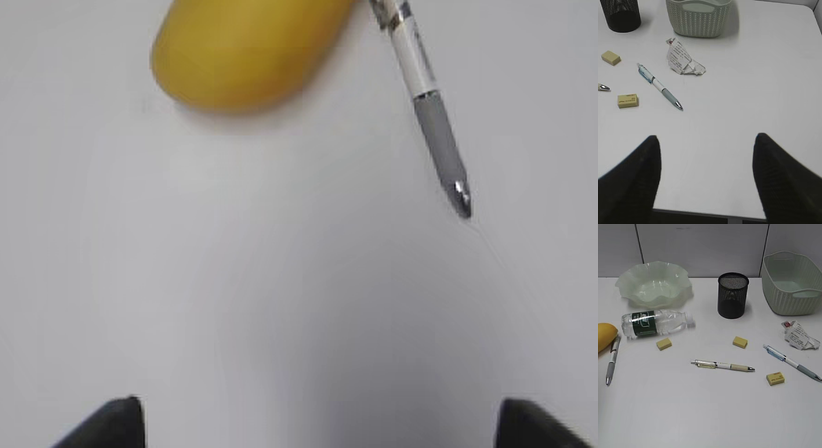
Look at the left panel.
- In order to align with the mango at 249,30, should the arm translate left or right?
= left
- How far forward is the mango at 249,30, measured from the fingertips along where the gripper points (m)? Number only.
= 0.158
